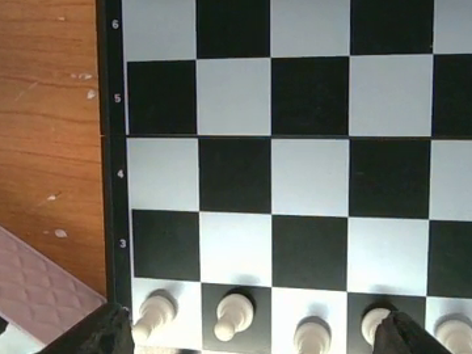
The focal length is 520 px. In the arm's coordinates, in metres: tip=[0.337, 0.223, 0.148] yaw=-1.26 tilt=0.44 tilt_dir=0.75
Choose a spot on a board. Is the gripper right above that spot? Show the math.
Board: pixel (252, 321)
Going straight down, the gripper lands at: (317, 208)
Offset right in the picture ~ -0.028 m
Offset up in the picture ~ -0.051 m
Picture right, in the arm's axes = (cos(yaw), sin(yaw)) = (cos(-1.26), sin(-1.26)) = (0.306, -0.952)
Picture up, in the arm's axes = (-sin(yaw), cos(yaw)) = (0.952, 0.306)
Move = offset right * picture right + offset up * picture up = -0.028 * (0.306, -0.952) + (-0.051) * (0.952, 0.306) = (-0.057, 0.011) m
Goal = tip + move = (0.337, 0.223) + (-0.057, 0.011) = (0.280, 0.234) m
Length of the move = sqrt((-0.057)**2 + 0.011**2) = 0.058 m
Lined up (within 0.02 m)? 0.058 >= 0.02, so no
